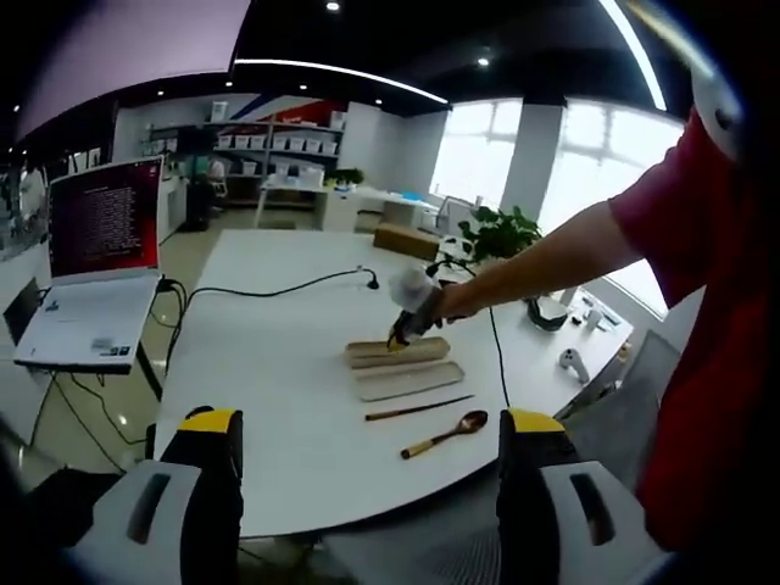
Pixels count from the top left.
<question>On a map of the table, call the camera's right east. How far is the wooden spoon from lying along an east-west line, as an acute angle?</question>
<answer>31°</answer>
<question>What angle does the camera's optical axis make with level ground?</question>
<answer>26°</answer>
